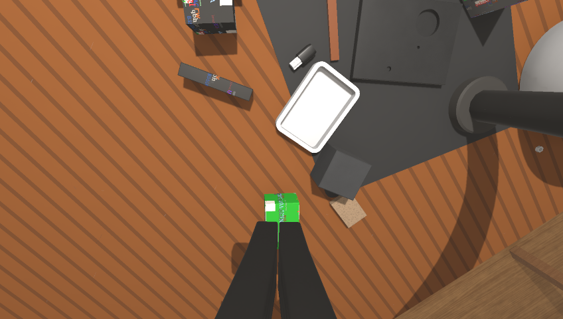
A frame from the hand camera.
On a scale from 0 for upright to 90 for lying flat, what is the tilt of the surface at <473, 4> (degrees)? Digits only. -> 0
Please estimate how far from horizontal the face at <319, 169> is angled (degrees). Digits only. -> 90
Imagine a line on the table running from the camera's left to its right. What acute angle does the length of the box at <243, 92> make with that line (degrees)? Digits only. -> 20
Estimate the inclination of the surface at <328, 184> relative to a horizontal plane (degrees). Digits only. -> 0
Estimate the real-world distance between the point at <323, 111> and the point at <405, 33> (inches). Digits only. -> 6.3
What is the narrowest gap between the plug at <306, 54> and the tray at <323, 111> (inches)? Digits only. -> 0.4
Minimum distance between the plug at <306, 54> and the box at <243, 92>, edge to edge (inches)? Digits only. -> 2.5
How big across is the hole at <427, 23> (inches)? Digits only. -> 1.4
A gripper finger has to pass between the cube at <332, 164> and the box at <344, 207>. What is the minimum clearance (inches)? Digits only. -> 0.5
